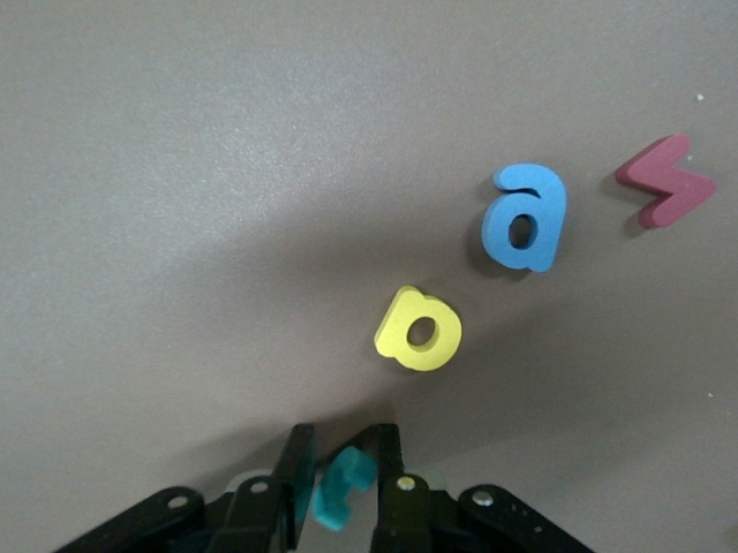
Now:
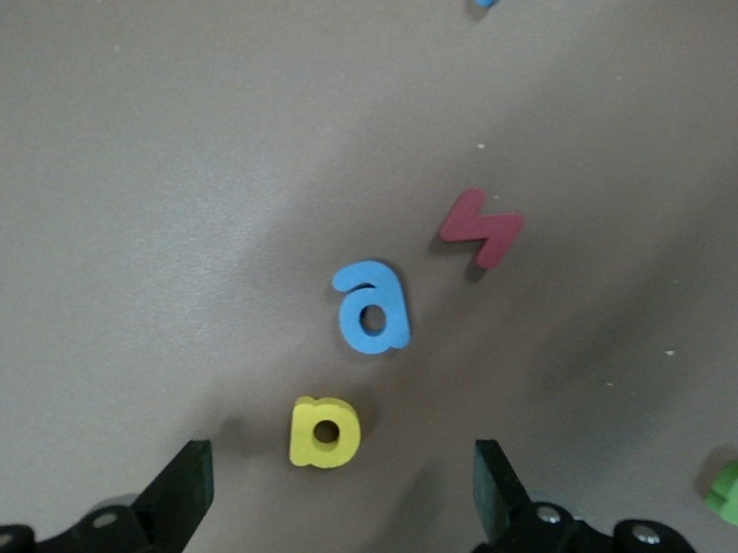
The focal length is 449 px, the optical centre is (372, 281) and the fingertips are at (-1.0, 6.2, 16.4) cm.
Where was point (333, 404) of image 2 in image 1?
[444, 305]
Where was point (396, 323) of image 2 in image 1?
[544, 244]
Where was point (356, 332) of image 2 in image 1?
[502, 236]
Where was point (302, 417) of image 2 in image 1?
[407, 305]
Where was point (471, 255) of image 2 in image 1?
[639, 207]
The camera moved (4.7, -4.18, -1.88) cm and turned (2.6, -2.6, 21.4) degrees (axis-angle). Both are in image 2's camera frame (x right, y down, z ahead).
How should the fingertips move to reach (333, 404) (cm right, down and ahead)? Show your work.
Same point in image 1: (444, 305)
Lens distortion: small
Corrected for the turn = (444, 305) rotated by (-2.6, 2.6, -21.4) degrees = (472, 293)
Parallax in x = 472 - 333 = 139 px
Pixels from centre = 472 - 372 = 100 px
Depth = (focal length * move right - pixels from centre * move ahead) / parallax = (449 * 4.7 - 100 * (-1.88)) / 139 = (2110.3 - (-188)) / 139 = 2298.3 / 139 = 16.5 cm
Right of the camera = (x - centre x) * depth / focal length = (333 - 372) * 16.5 / 449 = -1.4 cm
Down from the camera = (y - centre y) * depth / focal length = (404 - 281) * 16.5 / 449 = 4.5 cm
Offset = (right, down, depth) - fingertips = (-1.4, 4.5, 16.5) - (-1.0, 6.2, 16.4) = (-0.4, -1.7, 0.1) cm
Between the fingers? maybe
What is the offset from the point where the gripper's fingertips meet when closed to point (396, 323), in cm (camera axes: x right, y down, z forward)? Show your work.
Same point in image 1: (544, 244)
Lens distortion: small
Corrected for the turn = (544, 244) rotated by (-2.6, 2.6, -21.4) degrees = (544, 199)
Parallax in x = 544 - 396 = 148 px
Pixels from centre = 544 - 372 = 172 px
Depth = (focal length * move right - pixels from centre * move ahead) / parallax = (449 * 4.7 - 172 * (-1.88)) / 148 = (2110.3 - (-323.36)) / 148 = 2433.66 / 148 = 16.4 cm
Right of the camera = (x - centre x) * depth / focal length = (396 - 372) * 16.4 / 449 = 0.9 cm
Down from the camera = (y - centre y) * depth / focal length = (323 - 281) * 16.4 / 449 = 1.5 cm
Offset = (right, down, depth) - fingertips = (0.9, 1.5, 16.4) - (-1.0, 6.2, 16.4) = (1.9, -4.7, 0.0) cm
Between the fingers? no
